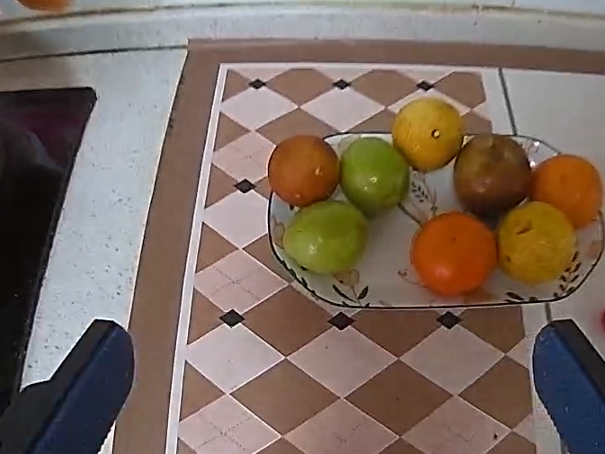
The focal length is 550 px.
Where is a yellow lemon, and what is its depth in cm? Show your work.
Pixel: (428, 129)
Endpoints: (406, 105), (452, 159)
Size in pixels = √((452 - 406)² + (159 - 105)²) = 71 px
Real size ≈ 5.6 cm
Depth = focal length × real size / size in pixels = 550 × 5.6 / 71 = 43.4 cm
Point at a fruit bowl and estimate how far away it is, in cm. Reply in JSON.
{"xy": [383, 280], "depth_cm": 41.7}
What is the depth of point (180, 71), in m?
0.55
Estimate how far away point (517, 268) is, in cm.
37.7
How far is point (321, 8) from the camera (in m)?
0.54
